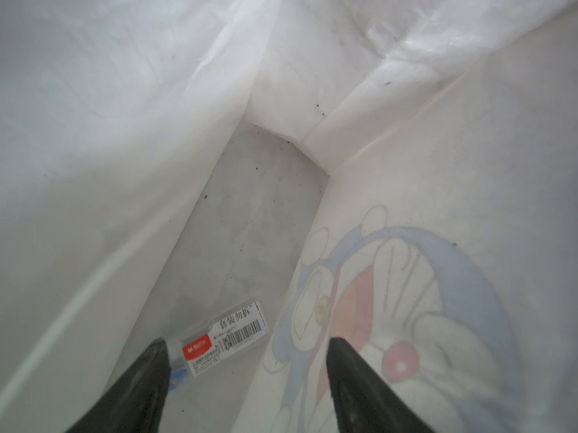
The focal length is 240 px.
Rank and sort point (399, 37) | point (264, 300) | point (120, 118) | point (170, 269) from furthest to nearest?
point (264, 300) → point (170, 269) → point (399, 37) → point (120, 118)

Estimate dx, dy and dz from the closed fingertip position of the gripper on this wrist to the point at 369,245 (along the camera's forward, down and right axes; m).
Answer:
(0.060, -0.033, 0.061)

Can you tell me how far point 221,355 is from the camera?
0.211 meters

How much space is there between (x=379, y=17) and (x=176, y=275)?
21.9 centimetres

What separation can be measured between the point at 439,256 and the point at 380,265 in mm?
32

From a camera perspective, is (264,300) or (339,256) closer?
(339,256)

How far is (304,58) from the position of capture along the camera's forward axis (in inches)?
5.48

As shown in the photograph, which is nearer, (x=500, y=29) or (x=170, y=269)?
(x=500, y=29)

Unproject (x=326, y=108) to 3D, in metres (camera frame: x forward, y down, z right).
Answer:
(0.161, -0.066, 0.023)

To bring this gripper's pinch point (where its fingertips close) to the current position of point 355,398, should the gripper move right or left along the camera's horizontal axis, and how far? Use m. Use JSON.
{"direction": "right", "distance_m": 0.033}

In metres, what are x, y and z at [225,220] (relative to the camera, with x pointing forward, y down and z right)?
(0.235, 0.004, -0.065)

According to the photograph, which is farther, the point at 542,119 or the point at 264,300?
the point at 264,300

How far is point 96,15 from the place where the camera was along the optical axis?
57 mm

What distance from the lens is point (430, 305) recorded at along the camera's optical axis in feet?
0.350

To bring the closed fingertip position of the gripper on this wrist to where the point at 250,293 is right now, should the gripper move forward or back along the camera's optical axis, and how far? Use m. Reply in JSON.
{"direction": "forward", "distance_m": 0.136}

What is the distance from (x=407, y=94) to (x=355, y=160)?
0.078 metres

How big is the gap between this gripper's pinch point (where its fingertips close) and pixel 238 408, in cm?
16.3

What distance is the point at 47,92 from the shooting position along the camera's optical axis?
0.059 m

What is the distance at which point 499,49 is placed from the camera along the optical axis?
0.389ft

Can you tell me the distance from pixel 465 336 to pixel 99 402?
116mm

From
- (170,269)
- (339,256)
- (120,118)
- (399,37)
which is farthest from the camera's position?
(170,269)

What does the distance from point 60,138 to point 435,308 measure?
14.8cm

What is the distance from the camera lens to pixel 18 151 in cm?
6.0

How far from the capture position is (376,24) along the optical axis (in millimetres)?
106

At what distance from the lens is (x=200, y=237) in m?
0.225

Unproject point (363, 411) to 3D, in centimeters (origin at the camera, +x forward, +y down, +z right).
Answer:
(7.3, 5.2, 2.1)

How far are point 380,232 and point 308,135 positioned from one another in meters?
0.093
